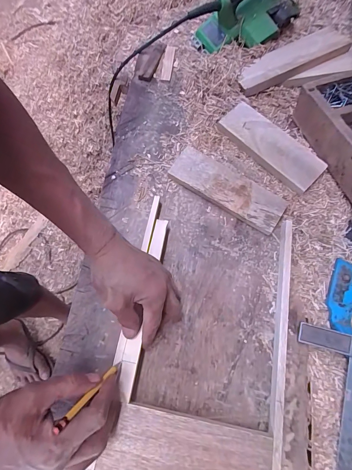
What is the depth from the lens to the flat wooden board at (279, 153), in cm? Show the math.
Opposite edges: (227, 113), (315, 181)
Actual span parallel to the image plane ≈ 20.4 cm
Span in the image = √((315 − 227)² + (181 − 113)²) = 111 px
Focal length ≈ 280 px
Distance from the camera = focal length × actual span ÷ span in the image = 280 × 20.4 ÷ 111 = 51.5 cm
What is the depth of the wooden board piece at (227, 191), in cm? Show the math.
Opposite edges: (175, 158), (279, 220)
Actual span parallel to the image plane ≈ 21.0 cm
Span in the image = √((279 − 175)² + (220 − 158)²) = 121 px
Distance from the camera = focal length × actual span ÷ span in the image = 280 × 21.0 ÷ 121 = 48.6 cm
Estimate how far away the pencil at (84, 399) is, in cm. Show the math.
Opposite edges: (53, 431), (120, 364)
Actual span parallel to the image plane ≈ 10.7 cm
Span in the image = √((120 − 53)² + (431 − 364)²) = 95 px
Distance from the camera = focal length × actual span ÷ span in the image = 280 × 10.7 ÷ 95 = 31.5 cm
